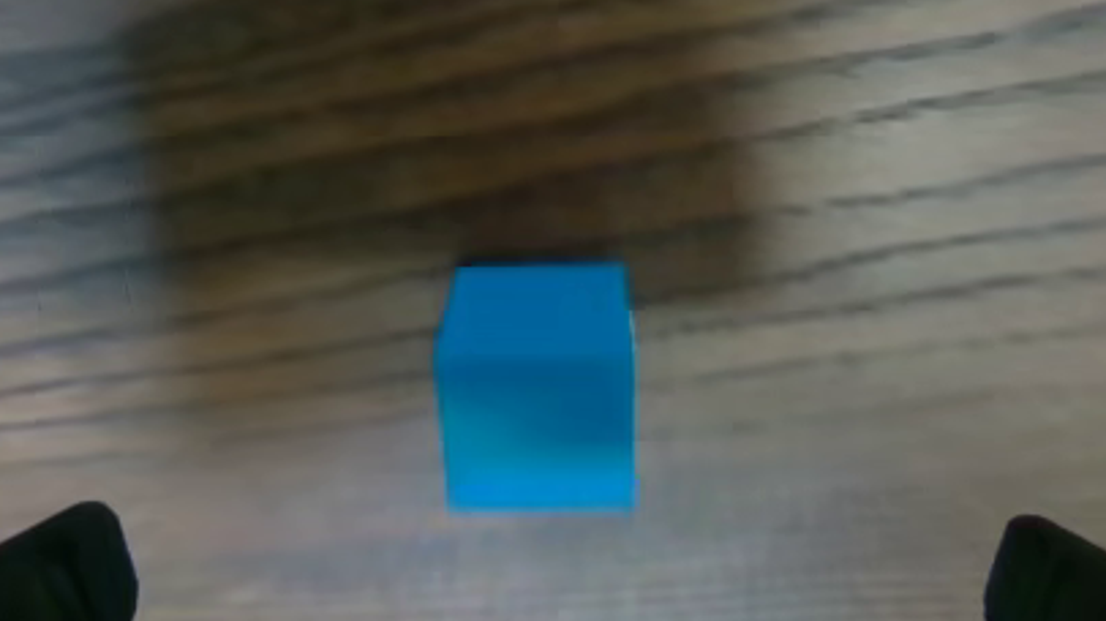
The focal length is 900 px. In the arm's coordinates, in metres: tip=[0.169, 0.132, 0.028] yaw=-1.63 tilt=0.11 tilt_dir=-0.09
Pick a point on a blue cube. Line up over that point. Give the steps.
Blue cube: at (538, 360)
Where the gripper would land: (558, 454)
Offset right in the picture: about -0.003 m
Offset up in the picture: about 0.014 m
Picture right, in the arm's axes = (cos(yaw), sin(yaw)) = (cos(-1.63), sin(-1.63)) = (-0.059, -0.998)
Picture up, in the arm's axes = (-sin(yaw), cos(yaw)) = (0.998, -0.059)
Move = offset right * picture right + offset up * picture up = -0.003 * (-0.059, -0.998) + 0.014 * (0.998, -0.059) = (0.014, 0.002) m
New position = tip + move = (0.169, 0.132) + (0.014, 0.002) = (0.183, 0.134) m
Length of the move = sqrt(0.014^2 + 0.002^2) = 0.014 m
Lined up to begin with (within 0.02 m)? 0.014 < 0.02, so yes
